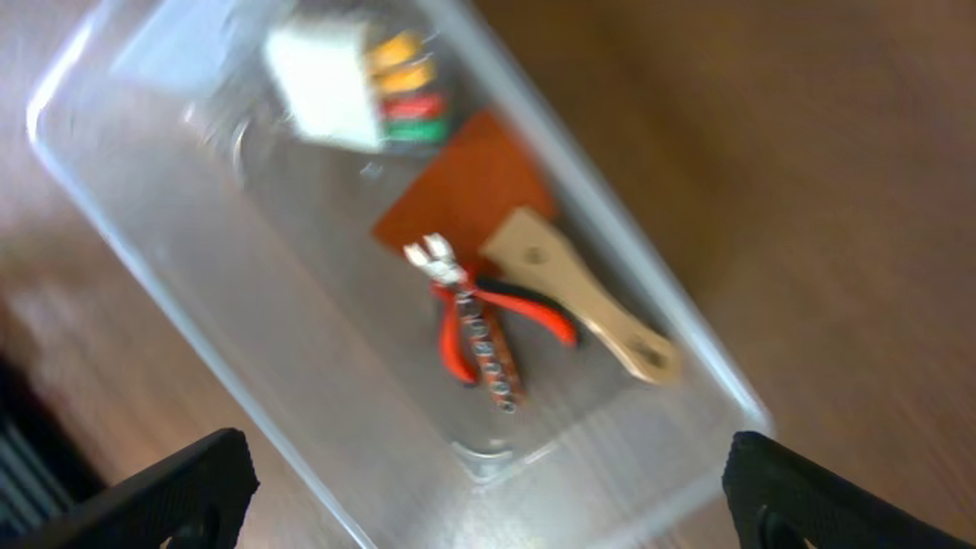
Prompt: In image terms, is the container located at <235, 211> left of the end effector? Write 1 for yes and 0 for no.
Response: 1

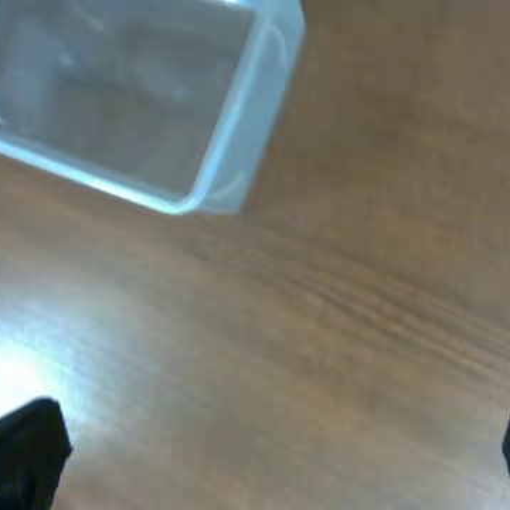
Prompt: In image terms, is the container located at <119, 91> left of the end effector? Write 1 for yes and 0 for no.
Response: 1

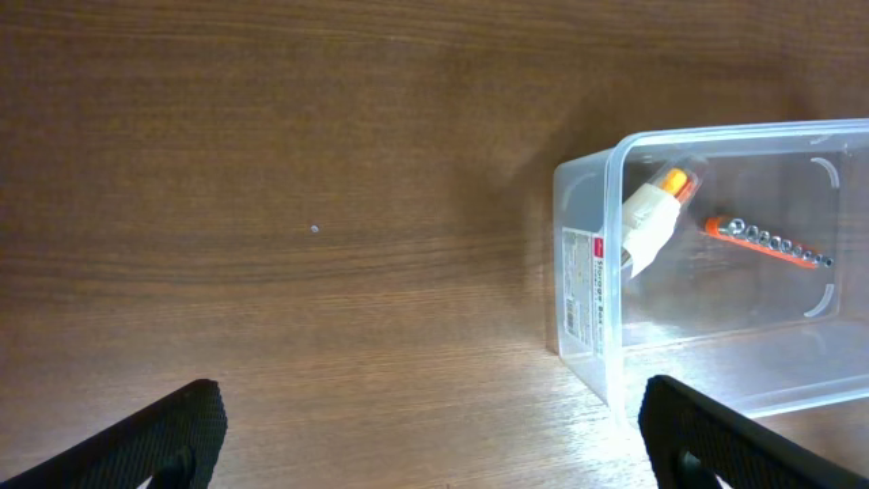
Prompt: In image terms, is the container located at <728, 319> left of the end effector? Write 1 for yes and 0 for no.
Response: 0

